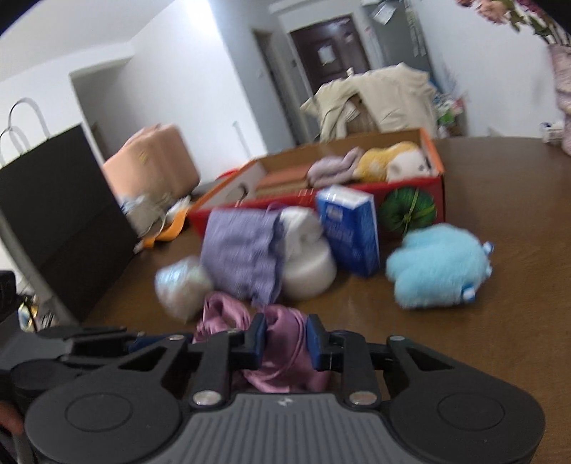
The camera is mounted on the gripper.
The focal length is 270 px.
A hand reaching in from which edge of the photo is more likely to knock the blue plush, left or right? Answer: right
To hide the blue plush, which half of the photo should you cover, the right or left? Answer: right
